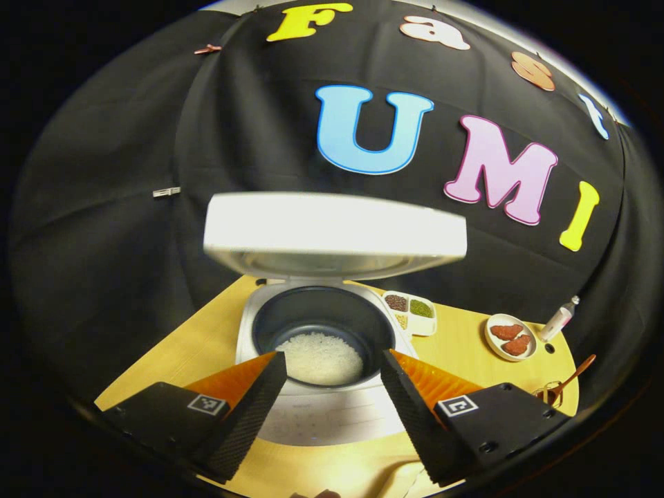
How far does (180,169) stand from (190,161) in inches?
2.06

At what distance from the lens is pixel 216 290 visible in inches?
33.70

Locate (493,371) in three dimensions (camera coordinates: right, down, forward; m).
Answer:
(0.382, 0.324, 0.335)

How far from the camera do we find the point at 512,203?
1.590ft

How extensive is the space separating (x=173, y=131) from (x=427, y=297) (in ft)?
3.718

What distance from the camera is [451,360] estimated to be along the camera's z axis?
38.3 centimetres

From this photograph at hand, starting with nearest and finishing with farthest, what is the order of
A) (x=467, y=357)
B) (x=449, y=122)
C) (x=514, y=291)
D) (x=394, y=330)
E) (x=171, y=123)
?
(x=394, y=330) → (x=467, y=357) → (x=449, y=122) → (x=171, y=123) → (x=514, y=291)

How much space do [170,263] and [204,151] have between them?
50.7 centimetres

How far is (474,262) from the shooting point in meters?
0.603

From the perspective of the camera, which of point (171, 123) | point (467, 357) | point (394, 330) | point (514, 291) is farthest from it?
point (514, 291)

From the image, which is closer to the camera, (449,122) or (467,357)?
(467,357)

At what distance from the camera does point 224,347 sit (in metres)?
0.366

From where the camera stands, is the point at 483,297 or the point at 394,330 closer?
the point at 394,330

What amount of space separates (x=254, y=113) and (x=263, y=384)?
75.0 centimetres

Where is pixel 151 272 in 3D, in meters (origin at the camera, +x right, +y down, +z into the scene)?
(-0.695, 0.099, 0.634)

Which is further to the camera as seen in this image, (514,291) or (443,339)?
(514,291)

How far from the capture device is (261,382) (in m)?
0.100

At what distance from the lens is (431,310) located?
1.711ft

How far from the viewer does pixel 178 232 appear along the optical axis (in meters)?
0.710

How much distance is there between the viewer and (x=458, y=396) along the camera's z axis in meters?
0.069

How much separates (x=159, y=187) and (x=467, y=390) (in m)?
0.912

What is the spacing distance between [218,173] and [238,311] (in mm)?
527

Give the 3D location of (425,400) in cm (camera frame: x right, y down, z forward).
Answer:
(4.4, 8.2, 7.4)
